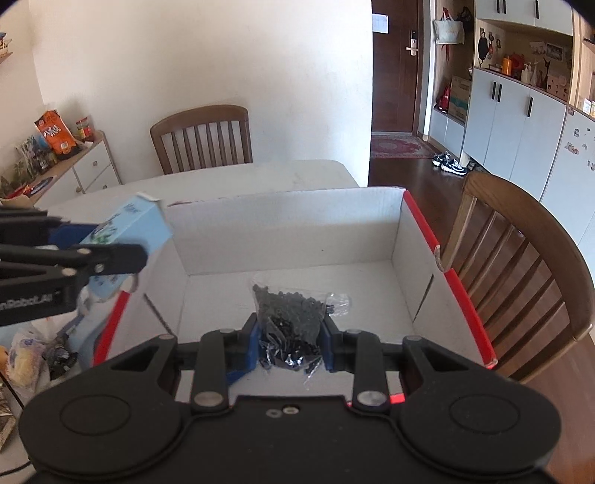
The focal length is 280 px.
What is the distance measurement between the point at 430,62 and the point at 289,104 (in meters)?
2.08

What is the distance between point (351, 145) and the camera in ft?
4.04

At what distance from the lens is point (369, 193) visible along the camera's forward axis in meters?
0.29

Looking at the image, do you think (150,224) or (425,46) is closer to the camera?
(150,224)

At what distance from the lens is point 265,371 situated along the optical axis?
0.26m

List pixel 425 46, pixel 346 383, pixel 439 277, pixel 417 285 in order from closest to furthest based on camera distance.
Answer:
pixel 439 277
pixel 346 383
pixel 417 285
pixel 425 46

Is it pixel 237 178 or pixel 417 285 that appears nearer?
pixel 417 285

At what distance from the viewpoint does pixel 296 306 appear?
136 millimetres

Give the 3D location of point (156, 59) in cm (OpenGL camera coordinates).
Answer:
(-58.0, 83.4, -85.7)

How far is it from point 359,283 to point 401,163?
2.25 m

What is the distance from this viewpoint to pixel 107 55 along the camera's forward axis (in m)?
0.78

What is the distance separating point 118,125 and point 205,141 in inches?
18.42

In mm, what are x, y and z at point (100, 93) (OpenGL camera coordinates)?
(-895, 754, -894)

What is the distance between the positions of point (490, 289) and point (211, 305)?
61.6 centimetres

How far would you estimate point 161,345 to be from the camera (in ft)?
0.26

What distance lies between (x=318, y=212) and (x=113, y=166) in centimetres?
132.4

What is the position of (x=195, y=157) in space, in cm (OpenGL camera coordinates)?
(-45.5, 45.7, -118.9)

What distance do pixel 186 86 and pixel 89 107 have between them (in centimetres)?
52.7

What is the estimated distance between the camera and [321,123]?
115.3 centimetres

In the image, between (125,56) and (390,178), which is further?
(390,178)

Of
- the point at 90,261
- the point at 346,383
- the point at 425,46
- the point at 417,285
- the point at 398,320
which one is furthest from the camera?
the point at 425,46

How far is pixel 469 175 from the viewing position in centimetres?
52.7

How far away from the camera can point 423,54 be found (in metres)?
2.04
